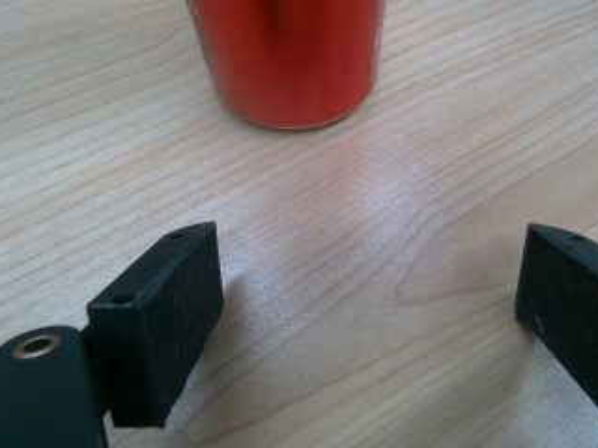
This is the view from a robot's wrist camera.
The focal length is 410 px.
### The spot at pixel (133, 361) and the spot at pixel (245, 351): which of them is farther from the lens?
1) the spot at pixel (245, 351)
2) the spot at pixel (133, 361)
1

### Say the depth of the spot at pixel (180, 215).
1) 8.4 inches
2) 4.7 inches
2

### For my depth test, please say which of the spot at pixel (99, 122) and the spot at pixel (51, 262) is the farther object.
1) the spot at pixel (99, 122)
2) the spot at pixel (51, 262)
1

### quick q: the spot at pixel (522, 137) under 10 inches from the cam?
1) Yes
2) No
1

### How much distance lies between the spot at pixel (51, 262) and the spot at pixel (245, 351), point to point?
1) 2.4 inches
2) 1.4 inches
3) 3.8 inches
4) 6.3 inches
1

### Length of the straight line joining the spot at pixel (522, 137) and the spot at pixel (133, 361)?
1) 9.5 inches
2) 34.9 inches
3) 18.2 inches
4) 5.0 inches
4

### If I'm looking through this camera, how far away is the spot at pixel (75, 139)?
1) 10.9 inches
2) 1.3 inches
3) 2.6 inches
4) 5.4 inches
4

